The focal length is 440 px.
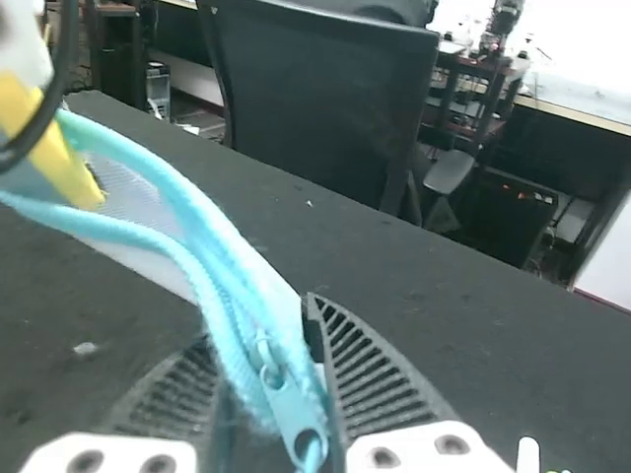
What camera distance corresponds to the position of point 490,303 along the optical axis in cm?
39.0

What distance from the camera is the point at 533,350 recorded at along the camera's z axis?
1.148 ft

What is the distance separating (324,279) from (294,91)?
435 millimetres

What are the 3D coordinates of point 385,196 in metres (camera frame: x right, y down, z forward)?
(0.105, -0.069, 0.764)

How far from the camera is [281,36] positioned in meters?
0.680

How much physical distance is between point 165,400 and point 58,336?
9.59 inches

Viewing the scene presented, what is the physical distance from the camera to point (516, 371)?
12.95 inches

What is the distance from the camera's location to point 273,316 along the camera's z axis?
0.365ft

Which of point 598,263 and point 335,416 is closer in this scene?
point 335,416

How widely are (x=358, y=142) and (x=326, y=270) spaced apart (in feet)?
1.268

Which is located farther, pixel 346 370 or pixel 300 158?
pixel 300 158

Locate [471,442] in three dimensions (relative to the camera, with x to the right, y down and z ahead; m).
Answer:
(0.025, 0.035, 0.076)

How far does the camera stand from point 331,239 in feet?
1.424

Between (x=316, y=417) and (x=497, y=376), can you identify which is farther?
(x=497, y=376)

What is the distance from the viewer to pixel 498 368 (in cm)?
32.9

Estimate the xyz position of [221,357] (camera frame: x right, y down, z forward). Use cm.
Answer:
(-2.4, 2.8, 10.2)

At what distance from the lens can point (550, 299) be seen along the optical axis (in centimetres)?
40.8

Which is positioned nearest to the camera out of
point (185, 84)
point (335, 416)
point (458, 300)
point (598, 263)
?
point (335, 416)

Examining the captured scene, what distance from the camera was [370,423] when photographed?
0.278 ft

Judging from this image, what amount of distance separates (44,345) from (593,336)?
41.3cm

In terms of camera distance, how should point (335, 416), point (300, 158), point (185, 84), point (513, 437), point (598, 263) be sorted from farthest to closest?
1. point (185, 84)
2. point (598, 263)
3. point (300, 158)
4. point (513, 437)
5. point (335, 416)

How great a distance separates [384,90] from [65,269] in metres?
0.496

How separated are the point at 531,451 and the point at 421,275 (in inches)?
6.64
